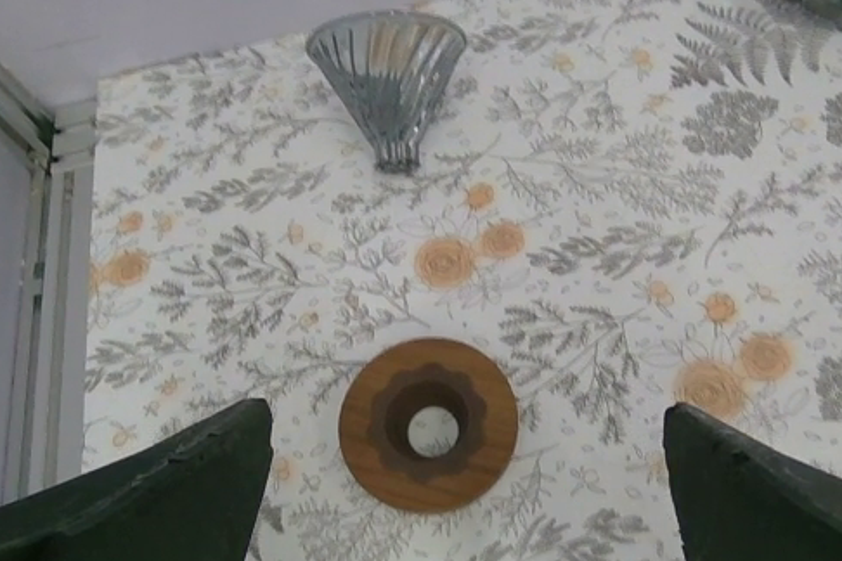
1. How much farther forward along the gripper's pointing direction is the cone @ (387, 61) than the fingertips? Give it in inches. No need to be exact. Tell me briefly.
14 inches in the pointing direction.
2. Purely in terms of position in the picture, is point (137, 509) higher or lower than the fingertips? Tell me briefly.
Point (137, 509) is lower in the picture.
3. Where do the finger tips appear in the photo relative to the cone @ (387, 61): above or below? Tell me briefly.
In the photo, the finger tips are below the cone @ (387, 61).
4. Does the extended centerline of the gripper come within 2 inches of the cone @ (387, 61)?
no
